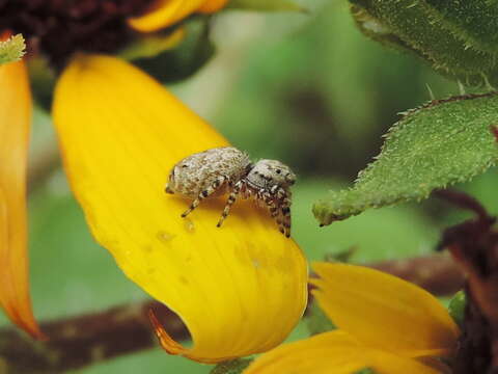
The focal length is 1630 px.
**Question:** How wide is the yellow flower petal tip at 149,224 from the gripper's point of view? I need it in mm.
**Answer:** 7 millimetres

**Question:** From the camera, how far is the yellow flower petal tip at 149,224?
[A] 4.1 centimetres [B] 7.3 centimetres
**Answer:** [B] 7.3 centimetres

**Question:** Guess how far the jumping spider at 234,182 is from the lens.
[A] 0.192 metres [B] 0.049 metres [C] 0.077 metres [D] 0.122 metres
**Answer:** [C] 0.077 metres

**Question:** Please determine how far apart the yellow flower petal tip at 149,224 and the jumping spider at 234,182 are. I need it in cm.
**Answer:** 0.6 centimetres

